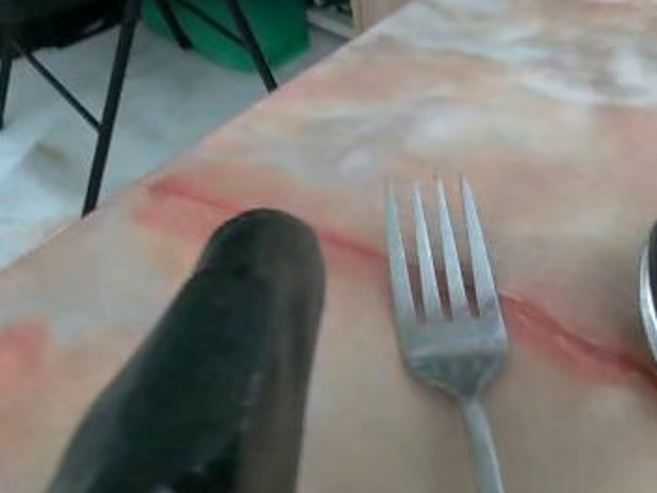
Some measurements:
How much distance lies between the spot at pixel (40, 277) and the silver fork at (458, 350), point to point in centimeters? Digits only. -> 11.0
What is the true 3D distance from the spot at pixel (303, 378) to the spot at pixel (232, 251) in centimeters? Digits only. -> 1.6
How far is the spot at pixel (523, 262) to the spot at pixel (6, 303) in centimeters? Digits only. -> 12.8
